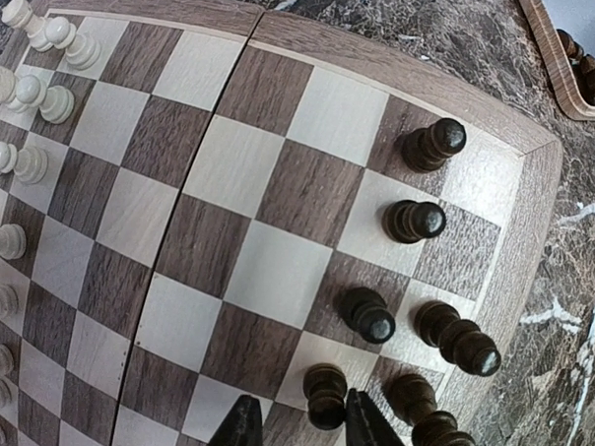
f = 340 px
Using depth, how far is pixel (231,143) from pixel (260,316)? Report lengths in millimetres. roughly 62 mm
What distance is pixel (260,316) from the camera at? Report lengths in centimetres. roughly 11.5 cm
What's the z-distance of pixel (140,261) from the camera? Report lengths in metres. roughly 0.116 m
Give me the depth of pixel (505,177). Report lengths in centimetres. roughly 11.6 cm
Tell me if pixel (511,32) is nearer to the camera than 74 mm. no
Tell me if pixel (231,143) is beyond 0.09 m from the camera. yes
